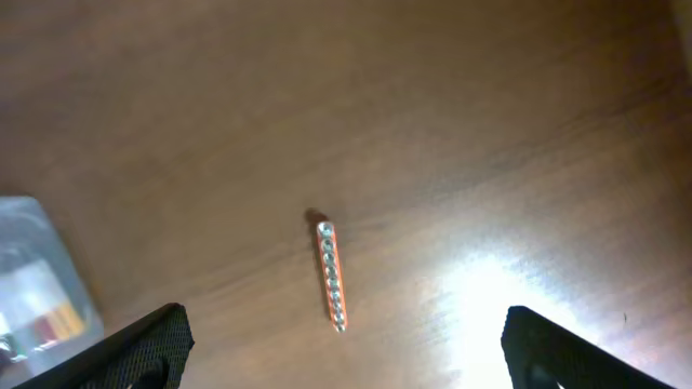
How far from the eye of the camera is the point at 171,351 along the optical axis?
8.7 centimetres

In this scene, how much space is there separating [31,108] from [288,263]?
30.5 centimetres

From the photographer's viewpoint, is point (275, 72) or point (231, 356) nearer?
point (275, 72)

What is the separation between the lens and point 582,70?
0.381m

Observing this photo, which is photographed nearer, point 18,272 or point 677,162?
point 18,272

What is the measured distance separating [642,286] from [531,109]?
0.822 ft

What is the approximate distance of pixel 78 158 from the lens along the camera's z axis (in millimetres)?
360

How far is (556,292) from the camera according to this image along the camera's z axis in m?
0.403

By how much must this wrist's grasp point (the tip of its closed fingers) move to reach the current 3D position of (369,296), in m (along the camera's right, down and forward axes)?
(0.030, 0.081, 0.296)

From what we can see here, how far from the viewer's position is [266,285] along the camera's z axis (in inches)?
15.10

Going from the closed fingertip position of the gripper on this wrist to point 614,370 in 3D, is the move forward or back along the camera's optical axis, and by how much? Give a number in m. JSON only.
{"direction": "back", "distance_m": 0.035}

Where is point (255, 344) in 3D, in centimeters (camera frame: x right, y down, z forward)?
(-9.7, 16.8, 38.9)

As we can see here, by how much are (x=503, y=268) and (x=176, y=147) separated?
381 millimetres

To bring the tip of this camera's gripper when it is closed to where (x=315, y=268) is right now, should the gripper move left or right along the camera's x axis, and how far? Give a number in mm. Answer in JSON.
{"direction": "left", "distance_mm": 30}

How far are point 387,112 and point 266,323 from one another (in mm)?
266

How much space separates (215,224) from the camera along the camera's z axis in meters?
0.374

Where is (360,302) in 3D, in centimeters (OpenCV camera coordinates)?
(2.0, 12.1, 39.1)

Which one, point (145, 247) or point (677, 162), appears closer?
point (145, 247)

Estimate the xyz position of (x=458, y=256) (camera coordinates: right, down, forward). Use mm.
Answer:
(130, 71, 393)

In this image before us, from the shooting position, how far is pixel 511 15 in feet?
1.220

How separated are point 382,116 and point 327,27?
0.107 m

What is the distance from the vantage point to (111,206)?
36.7cm

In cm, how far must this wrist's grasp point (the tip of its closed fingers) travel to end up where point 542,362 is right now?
4.8

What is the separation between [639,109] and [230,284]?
1.619ft

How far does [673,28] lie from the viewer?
382mm
